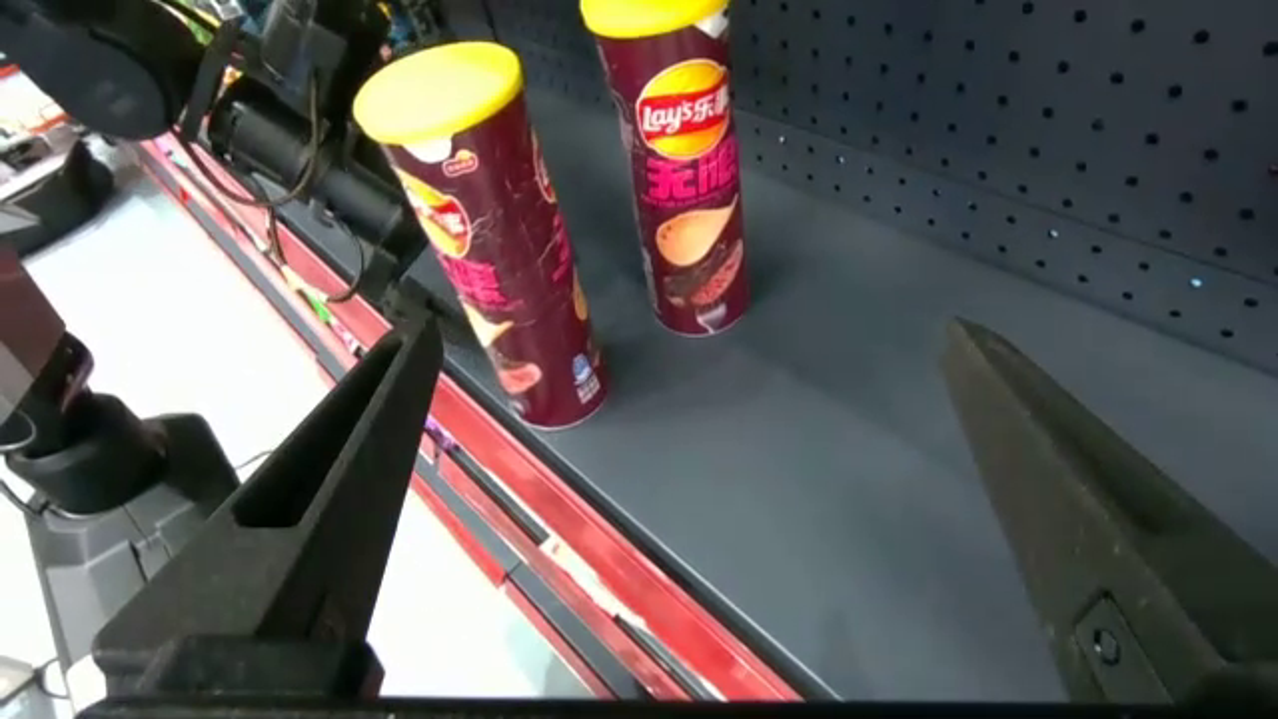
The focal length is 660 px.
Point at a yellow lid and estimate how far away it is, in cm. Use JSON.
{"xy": [446, 86], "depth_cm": 24.6}
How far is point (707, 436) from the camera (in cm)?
37.6
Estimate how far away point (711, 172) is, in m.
0.33
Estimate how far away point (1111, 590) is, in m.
0.08
